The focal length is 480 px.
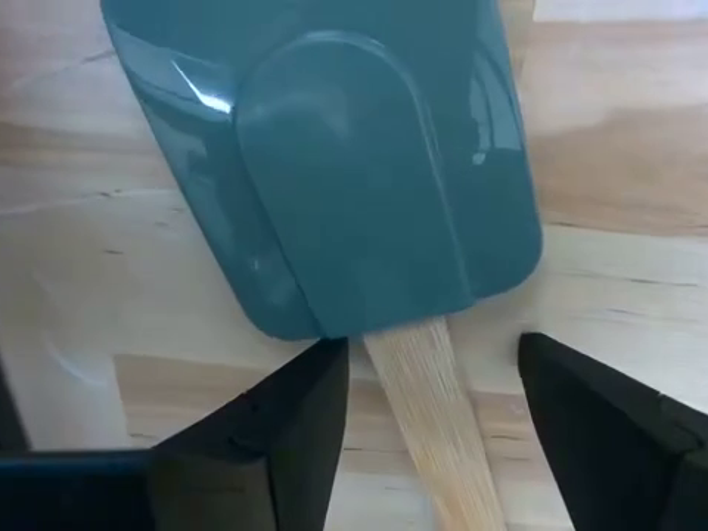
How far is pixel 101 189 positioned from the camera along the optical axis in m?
0.091

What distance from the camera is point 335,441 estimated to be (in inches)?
3.60

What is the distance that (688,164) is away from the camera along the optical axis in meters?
0.077

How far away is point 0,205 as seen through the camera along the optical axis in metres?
0.096

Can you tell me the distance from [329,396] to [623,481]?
0.048 meters

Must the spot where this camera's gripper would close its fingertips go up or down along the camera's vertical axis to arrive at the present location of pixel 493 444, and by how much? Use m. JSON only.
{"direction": "down", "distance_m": 0.021}

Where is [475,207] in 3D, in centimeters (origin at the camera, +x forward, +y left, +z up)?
(7.9, -2.1, 1.0)

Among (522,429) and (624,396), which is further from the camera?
(522,429)

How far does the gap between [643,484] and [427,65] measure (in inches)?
2.61

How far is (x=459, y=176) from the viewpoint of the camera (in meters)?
0.078

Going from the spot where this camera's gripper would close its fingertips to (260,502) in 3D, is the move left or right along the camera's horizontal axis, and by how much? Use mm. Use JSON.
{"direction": "left", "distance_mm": 31}

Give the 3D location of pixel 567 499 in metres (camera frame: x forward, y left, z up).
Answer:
(0.083, -0.039, -0.043)

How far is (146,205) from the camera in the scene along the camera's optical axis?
9.2 centimetres

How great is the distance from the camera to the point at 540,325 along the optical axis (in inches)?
3.74

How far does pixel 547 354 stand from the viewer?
89 mm

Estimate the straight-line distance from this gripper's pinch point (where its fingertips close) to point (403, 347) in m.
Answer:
0.015

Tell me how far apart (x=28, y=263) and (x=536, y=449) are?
0.115m

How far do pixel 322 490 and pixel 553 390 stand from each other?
46 mm

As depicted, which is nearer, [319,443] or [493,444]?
[319,443]

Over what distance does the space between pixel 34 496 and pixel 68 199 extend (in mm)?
68

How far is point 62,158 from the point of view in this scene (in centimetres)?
9.0

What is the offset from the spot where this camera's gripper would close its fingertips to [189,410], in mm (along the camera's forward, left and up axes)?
(3, 57, -13)

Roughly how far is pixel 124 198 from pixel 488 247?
6.7cm

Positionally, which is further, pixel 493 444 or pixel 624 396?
pixel 493 444

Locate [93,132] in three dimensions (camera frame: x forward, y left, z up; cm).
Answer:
(8.7, 4.5, 2.3)
